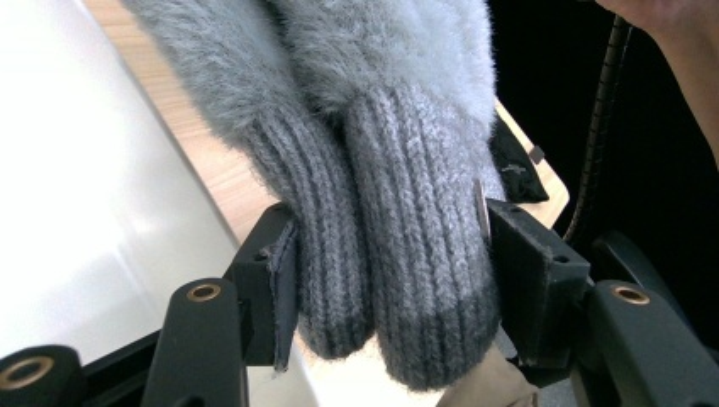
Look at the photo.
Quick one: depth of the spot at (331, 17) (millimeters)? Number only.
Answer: 85
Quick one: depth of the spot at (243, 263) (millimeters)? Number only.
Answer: 70
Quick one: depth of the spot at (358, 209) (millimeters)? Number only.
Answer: 89
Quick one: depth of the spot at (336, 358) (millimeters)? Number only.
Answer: 86
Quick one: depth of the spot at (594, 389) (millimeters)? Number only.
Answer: 63
